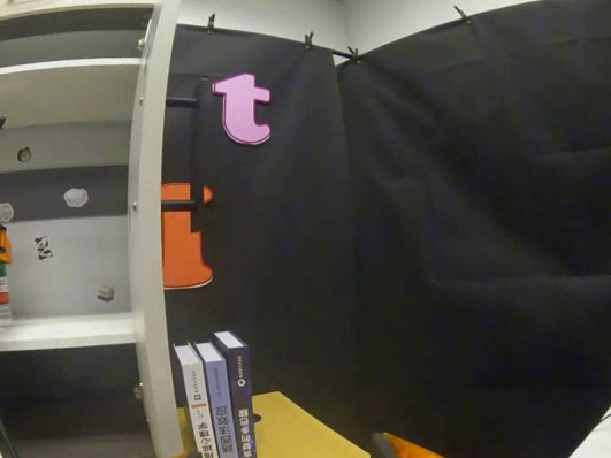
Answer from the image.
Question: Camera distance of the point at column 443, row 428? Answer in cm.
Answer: 92.2 centimeters

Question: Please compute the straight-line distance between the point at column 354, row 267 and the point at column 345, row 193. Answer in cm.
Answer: 27.1 centimeters

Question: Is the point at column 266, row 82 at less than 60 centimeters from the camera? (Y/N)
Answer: N

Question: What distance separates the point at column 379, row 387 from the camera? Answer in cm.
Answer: 109.0 centimeters

